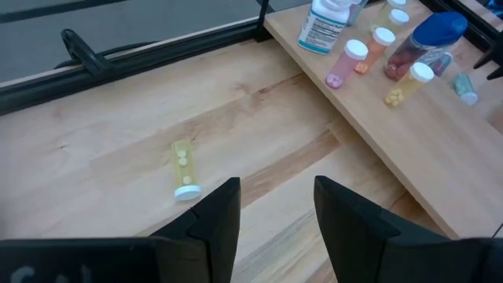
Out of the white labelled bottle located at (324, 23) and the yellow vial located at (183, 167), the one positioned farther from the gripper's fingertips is the white labelled bottle.
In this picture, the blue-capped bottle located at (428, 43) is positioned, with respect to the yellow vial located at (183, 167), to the right.
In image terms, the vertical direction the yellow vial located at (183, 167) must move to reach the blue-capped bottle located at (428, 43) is up.
